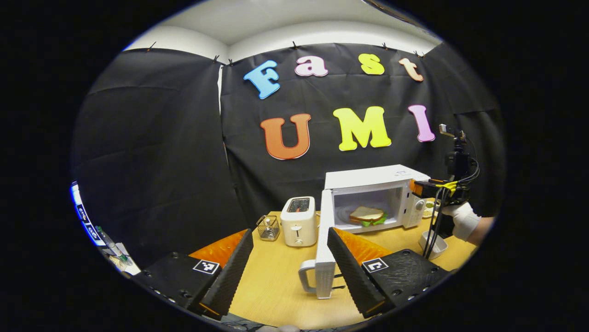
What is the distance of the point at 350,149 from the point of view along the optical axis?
0.793 metres

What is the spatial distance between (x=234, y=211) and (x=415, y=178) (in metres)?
0.981

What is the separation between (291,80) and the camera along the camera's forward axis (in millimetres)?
799

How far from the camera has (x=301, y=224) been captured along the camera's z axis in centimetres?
46.2

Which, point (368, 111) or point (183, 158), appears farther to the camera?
point (368, 111)

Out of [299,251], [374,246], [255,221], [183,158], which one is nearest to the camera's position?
[374,246]

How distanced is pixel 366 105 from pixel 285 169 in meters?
0.671

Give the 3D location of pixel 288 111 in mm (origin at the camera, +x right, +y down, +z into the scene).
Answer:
(-25, -383, 825)

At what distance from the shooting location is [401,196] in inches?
16.63

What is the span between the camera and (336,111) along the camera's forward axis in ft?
2.579

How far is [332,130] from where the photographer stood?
0.800 m

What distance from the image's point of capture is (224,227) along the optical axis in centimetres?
79.3

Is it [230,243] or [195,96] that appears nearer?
[230,243]

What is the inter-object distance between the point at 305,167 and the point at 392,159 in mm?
544

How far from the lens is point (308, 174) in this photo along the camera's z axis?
2.748ft

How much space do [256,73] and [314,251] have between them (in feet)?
3.889

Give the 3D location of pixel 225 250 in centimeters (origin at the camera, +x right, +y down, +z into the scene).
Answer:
(-5.4, 7.4, 9.2)

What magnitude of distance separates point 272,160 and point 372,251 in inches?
31.61

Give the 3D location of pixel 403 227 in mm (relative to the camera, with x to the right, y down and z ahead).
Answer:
(458, 277, 436)

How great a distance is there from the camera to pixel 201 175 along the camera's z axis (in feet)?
2.277

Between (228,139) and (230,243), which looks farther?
(228,139)

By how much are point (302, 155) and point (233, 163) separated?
1.415 ft

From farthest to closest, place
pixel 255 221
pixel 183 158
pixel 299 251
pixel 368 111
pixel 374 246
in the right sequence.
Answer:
pixel 255 221
pixel 368 111
pixel 183 158
pixel 299 251
pixel 374 246
